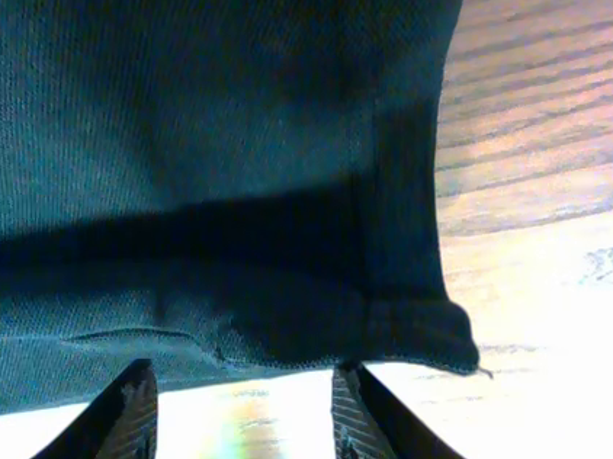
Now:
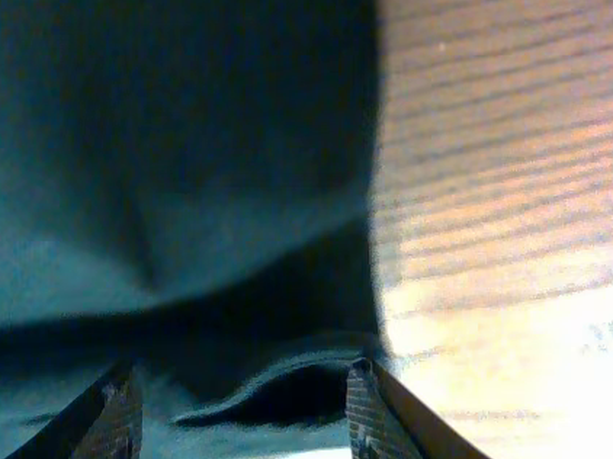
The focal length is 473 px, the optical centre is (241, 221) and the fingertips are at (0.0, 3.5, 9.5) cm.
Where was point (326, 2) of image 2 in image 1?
out of view
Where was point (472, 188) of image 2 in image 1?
[479, 99]
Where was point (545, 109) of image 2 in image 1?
[560, 10]
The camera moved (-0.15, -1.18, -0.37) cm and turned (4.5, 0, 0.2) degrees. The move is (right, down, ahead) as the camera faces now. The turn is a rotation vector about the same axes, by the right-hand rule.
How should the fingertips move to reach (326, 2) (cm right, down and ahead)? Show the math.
Same point in image 1: out of view, so can't triangulate
Depth ~ 8.9 cm
Right of the camera = (x - centre x) * depth / focal length = (326 - 241) * 8.9 / 473 = 1.6 cm
Down from the camera = (y - centre y) * depth / focal length = (2 - 221) * 8.9 / 473 = -4.1 cm
From the fingertips = (right, down, depth) - fingertips = (1.6, -4.1, 8.9) - (0.0, 3.5, 9.5) = (1.6, -7.6, -0.6) cm
Would the fingertips close on that exact spot? no
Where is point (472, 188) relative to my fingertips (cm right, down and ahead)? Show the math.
Same point in image 1: (479, 99)
Lens distortion: small
Corrected for the turn = (479, 99) rotated by (-4.5, 0, -0.2) degrees = (475, 137)
Disparity in y = 137 - 188 = -51 px
Pixels from centre = 137 - 221 = -84 px
Depth = (focal length * move down - pixels from centre * move ahead) / disparity = (473 * (-1.18) - (-84) * (-0.37)) / (-51) = (-558.14 - 31.08) / (-51) = -589.22 / (-51) = 11.6 cm
Right of the camera = (x - centre x) * depth / focal length = (472 - 241) * 11.6 / 473 = 5.7 cm
Down from the camera = (y - centre y) * depth / focal length = (188 - 221) * 11.6 / 473 = -0.8 cm
From the fingertips = (right, down, depth) - fingertips = (5.7, -0.8, 11.6) - (0.0, 3.5, 9.5) = (5.7, -4.3, 2.1) cm
Would the fingertips close on that exact spot? no
